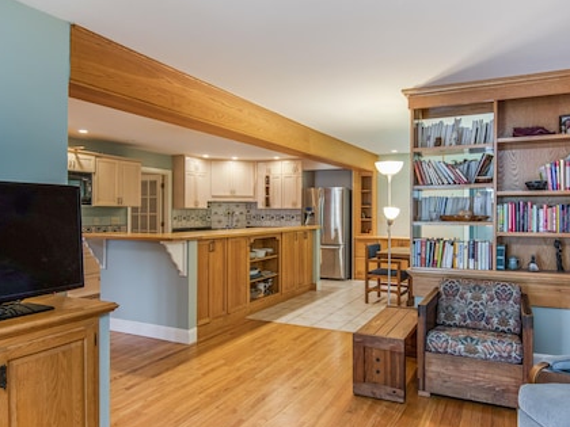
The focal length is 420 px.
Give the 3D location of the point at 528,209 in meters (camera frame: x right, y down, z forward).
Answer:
(1.99, -0.03, 3.35)

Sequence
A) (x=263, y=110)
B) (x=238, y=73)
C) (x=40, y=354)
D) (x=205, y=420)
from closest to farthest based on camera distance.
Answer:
(x=40, y=354)
(x=205, y=420)
(x=238, y=73)
(x=263, y=110)

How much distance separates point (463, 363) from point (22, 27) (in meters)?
3.27

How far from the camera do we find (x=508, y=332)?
9.76 feet

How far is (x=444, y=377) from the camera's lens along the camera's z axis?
9.45 feet

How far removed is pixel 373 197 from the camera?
26.7ft

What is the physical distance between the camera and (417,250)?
147 inches

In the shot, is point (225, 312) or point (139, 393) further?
point (225, 312)

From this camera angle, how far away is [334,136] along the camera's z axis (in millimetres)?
5868

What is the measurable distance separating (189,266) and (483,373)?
2.77m

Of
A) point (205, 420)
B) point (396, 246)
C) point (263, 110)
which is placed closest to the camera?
point (205, 420)

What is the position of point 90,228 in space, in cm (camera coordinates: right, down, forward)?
(-281, 22, 634)

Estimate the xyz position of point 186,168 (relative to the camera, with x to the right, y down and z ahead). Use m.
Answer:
(-1.73, -0.79, 7.64)

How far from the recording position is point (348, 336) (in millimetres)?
4402

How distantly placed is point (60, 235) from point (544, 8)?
8.90ft

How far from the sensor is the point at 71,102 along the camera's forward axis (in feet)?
13.6

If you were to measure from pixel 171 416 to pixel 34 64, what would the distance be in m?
2.21

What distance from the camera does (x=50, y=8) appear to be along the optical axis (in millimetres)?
2284

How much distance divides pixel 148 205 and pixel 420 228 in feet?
17.4

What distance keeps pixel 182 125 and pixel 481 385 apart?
2975 millimetres

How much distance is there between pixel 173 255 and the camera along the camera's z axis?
4.25 m

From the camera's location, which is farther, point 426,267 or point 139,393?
point 426,267

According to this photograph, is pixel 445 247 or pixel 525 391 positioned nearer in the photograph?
pixel 525 391
